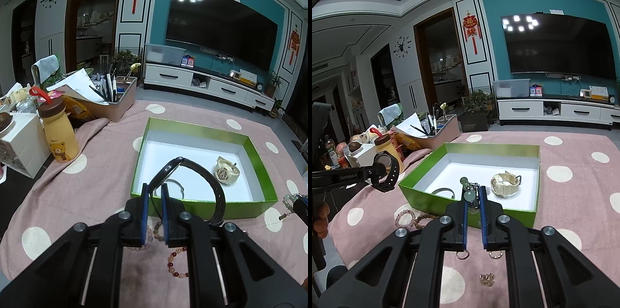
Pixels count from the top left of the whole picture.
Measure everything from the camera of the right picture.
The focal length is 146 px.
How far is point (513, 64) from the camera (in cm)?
172.6
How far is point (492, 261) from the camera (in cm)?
18.4
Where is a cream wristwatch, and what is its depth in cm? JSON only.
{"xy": [505, 185], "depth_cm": 28.9}
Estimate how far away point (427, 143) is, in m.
0.563
